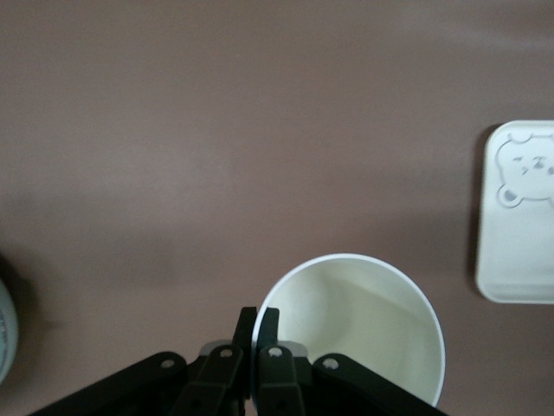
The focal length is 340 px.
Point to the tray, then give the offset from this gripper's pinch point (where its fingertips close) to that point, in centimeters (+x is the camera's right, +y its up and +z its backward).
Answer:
(519, 217), offset (30.6, 5.6, -24.5)

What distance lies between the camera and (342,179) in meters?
0.42

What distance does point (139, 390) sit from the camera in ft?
0.32

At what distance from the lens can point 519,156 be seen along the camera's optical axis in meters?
0.40

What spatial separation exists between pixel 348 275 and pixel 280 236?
9.50 inches

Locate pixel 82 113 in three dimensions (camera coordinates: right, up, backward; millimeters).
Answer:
(-251, 126, -424)

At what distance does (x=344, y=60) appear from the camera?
1.322 ft

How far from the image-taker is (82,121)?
16.72 inches

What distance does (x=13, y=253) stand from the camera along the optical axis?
448 millimetres

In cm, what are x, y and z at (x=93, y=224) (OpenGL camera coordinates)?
(-24.4, -1.7, -43.9)

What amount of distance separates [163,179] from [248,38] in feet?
0.67

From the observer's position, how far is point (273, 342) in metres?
0.13

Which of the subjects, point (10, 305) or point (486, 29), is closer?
point (486, 29)

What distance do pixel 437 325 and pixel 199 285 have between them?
34.8 cm

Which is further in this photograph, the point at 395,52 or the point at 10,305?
the point at 10,305

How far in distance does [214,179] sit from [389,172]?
0.22 meters

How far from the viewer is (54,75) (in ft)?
1.38
